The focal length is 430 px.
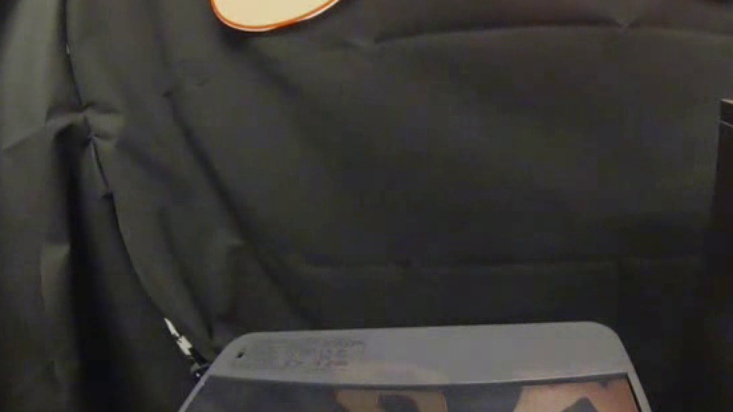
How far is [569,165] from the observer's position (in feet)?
1.727

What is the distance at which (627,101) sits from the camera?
46.9cm

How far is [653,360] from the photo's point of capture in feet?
1.913

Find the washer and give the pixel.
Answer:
(424,356)

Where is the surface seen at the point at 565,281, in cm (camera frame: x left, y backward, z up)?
(-29.7, -58.7, -12.8)

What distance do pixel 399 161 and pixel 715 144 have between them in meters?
0.456

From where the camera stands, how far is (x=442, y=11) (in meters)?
0.500

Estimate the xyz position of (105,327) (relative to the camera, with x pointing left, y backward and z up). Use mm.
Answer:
(499, -648, -228)

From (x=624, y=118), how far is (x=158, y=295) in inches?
32.74

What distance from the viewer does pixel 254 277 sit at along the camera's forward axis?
76.8cm

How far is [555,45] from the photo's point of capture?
1.552 feet

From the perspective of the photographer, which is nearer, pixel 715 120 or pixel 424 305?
pixel 715 120

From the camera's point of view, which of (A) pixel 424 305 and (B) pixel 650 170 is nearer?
(B) pixel 650 170

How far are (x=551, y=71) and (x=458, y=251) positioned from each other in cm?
32.6

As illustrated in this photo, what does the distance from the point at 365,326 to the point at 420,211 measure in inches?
10.59

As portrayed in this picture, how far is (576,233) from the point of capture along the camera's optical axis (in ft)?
1.821

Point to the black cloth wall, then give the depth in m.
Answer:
(395, 164), 0.601 m

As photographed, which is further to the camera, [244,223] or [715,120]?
[244,223]

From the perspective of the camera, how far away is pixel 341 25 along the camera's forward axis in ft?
1.795
